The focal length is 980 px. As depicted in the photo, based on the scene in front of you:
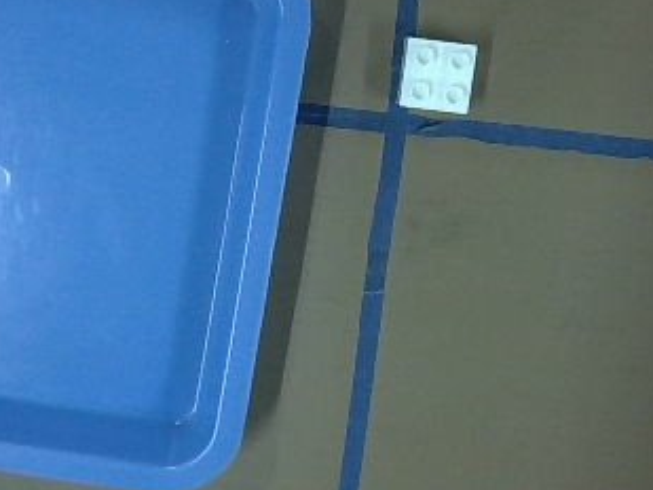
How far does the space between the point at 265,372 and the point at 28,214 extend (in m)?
0.14

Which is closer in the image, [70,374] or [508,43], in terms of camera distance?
[508,43]

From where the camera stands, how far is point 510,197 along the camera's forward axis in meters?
0.48

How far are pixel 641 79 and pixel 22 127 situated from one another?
0.970ft

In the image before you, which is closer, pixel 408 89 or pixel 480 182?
pixel 408 89

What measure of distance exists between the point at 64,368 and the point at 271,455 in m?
0.11

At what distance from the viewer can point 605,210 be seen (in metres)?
0.48

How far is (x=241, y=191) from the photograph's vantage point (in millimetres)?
461

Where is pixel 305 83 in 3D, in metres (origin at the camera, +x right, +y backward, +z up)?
(-0.010, -0.463, 0.077)

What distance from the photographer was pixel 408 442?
50.2cm

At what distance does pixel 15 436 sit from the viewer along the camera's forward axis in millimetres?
472

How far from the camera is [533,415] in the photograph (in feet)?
1.64

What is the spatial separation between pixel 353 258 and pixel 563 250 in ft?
0.34

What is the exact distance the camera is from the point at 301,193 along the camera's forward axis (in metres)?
0.47

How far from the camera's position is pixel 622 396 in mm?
499

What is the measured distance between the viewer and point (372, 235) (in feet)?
1.57

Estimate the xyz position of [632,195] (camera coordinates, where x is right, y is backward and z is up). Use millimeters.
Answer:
(149, -477, 24)

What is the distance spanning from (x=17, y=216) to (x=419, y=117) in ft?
0.65

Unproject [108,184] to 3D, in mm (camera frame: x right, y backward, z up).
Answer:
(-105, -472, 29)

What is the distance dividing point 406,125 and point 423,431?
0.15 metres
